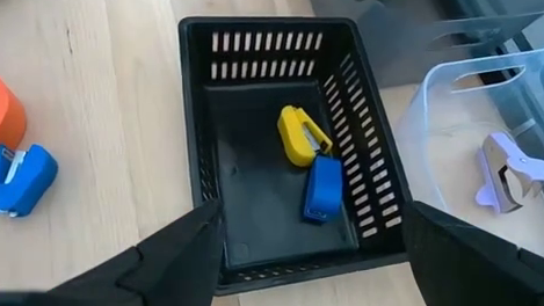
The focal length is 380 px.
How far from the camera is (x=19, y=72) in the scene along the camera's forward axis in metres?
0.247

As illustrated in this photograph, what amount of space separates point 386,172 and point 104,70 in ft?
0.644

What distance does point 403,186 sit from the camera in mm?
203

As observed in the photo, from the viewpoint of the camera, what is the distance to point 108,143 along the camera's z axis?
238mm

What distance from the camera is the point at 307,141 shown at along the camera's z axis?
24.4 centimetres

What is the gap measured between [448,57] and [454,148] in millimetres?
68

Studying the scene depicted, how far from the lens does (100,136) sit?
239mm

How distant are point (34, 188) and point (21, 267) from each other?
4.2 centimetres

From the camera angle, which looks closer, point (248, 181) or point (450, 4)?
point (248, 181)

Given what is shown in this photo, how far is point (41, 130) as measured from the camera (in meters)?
0.234

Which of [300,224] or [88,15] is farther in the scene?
[88,15]

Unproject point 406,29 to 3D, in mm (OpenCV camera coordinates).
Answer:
(84, -77, 232)

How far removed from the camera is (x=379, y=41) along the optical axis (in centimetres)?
24.7

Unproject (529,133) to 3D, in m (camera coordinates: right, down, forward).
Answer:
(0.199, -0.015, 0.282)

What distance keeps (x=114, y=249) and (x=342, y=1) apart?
21.4 cm

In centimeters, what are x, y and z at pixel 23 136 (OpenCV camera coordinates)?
(-15.0, -1.0, 23.1)

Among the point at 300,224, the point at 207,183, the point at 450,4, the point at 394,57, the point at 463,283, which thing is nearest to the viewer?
the point at 463,283

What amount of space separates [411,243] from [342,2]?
202 millimetres

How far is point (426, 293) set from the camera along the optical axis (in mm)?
92

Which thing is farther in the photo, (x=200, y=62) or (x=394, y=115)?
(x=394, y=115)

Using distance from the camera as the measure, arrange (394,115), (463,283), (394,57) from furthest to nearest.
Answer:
(394,115), (394,57), (463,283)

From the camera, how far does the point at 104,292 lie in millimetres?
57

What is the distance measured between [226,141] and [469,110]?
0.640 feet
